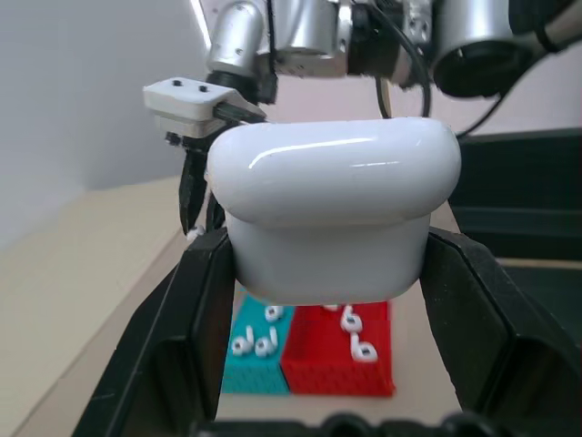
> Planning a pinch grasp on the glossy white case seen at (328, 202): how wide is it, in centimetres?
5
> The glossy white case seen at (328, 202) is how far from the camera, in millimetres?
73
